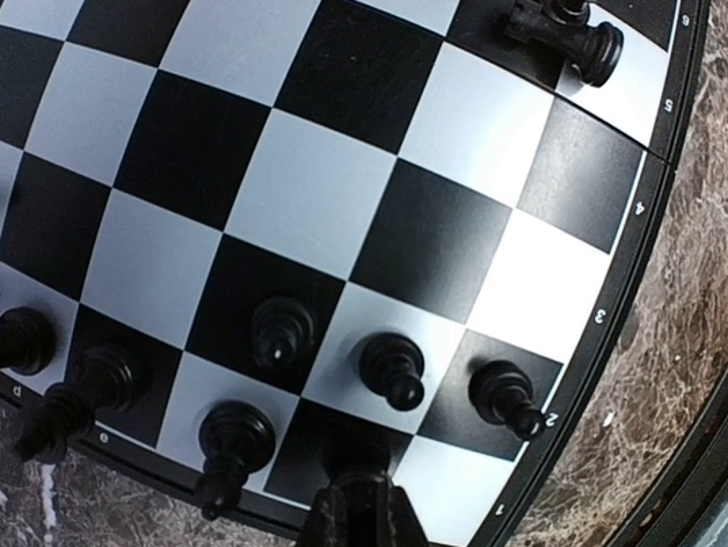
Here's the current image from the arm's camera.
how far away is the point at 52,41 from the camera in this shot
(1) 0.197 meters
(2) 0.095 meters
(2)
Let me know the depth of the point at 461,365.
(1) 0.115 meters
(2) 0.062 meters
(1)
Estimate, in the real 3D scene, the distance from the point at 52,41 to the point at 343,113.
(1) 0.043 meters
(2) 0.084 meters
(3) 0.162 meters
(2)
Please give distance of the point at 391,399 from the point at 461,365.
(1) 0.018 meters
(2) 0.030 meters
(2)
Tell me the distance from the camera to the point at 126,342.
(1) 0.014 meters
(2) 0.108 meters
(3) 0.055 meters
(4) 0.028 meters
(2)
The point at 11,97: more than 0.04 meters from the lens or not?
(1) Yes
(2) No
(1)
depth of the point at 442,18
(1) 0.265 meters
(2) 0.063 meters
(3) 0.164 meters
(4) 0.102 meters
(4)
